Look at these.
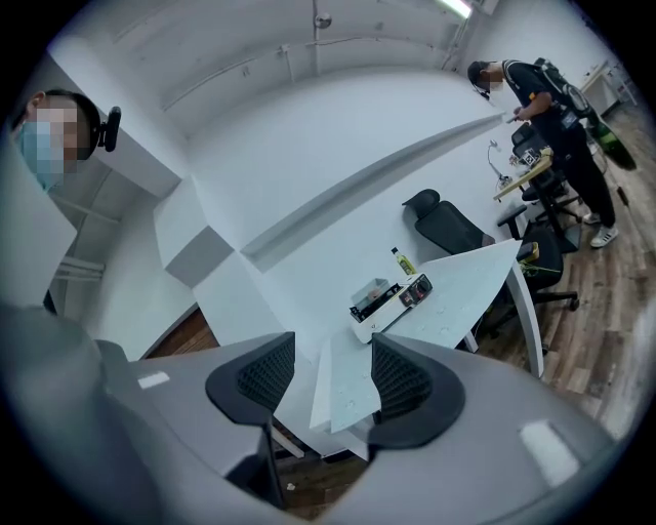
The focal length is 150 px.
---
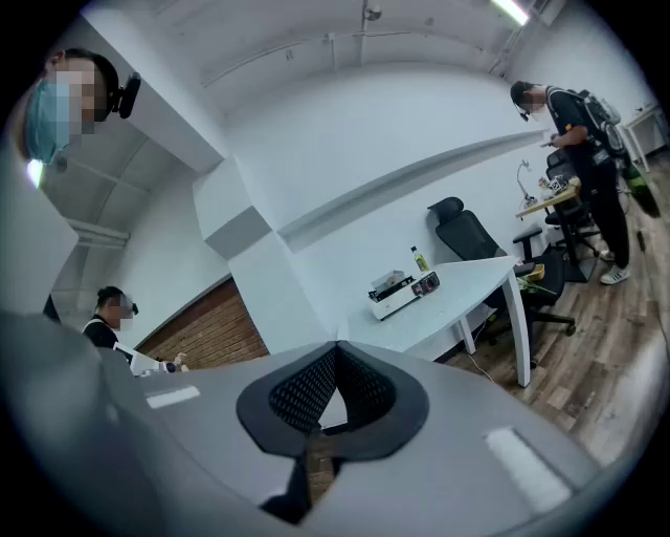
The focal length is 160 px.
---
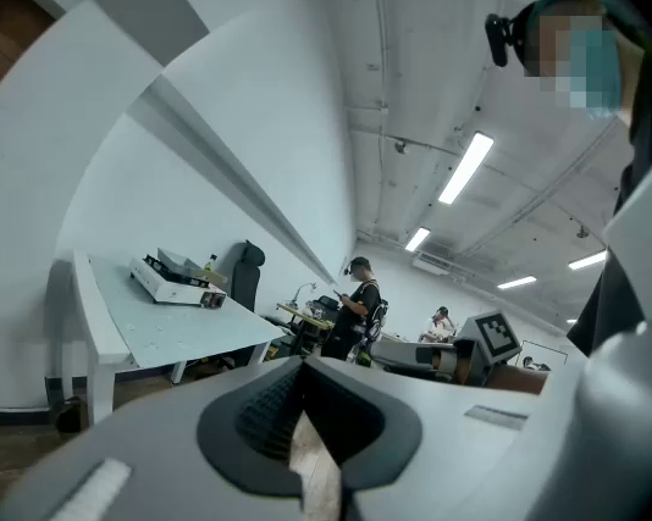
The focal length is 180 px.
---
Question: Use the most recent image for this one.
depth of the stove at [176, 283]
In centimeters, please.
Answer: 48.1 cm.

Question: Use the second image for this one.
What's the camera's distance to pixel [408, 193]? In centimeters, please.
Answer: 110.9 cm.

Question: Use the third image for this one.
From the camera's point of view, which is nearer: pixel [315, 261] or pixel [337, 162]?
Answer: Pixel [337, 162].

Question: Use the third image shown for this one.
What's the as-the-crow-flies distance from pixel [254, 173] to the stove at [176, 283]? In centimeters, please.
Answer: 78.8 cm.

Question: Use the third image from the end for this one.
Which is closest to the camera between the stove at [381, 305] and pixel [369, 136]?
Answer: The stove at [381, 305].

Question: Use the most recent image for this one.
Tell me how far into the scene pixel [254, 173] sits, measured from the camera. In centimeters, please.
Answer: 98.9 cm.

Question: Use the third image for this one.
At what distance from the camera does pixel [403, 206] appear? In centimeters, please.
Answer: 367.9 cm.

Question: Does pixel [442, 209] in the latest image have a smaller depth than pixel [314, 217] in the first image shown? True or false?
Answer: False.

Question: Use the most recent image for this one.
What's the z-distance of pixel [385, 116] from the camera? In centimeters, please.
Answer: 177.0 cm.

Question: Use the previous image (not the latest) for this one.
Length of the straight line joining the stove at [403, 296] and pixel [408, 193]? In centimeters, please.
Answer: 88.3 cm.

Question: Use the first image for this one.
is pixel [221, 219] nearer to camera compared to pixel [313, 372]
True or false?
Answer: False.

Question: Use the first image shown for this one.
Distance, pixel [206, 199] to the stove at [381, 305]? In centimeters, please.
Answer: 113.2 cm.

